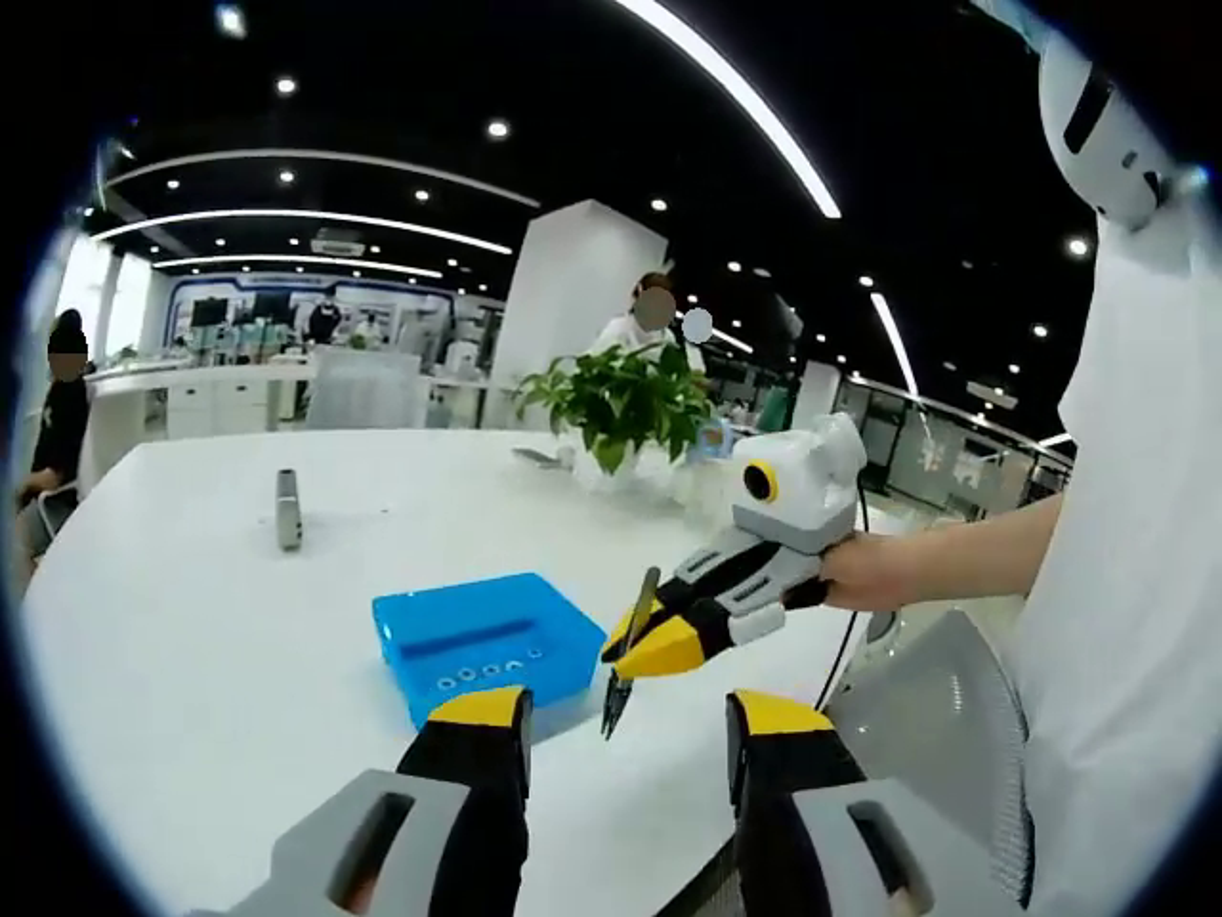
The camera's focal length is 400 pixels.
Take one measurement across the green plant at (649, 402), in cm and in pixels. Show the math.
Real span ≈ 32.6 cm
Endpoints: (550, 422), (704, 391)
Span in the image = √((704 − 550)² + (422 − 391)²) = 157 px
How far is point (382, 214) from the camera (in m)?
3.02
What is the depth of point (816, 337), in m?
4.71
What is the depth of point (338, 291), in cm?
343.4
